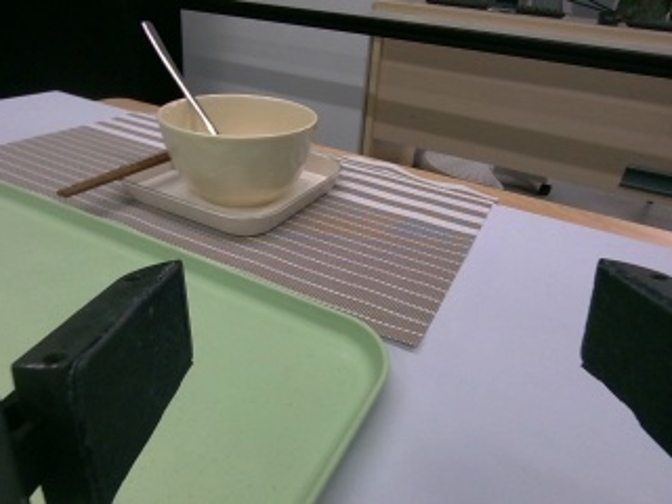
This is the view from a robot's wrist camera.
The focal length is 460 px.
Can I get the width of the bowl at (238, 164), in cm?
10.0
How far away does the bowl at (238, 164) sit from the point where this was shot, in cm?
31.9
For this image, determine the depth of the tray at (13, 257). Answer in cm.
27.7
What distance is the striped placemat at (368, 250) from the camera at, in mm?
326
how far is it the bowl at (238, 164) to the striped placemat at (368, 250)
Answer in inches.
4.3
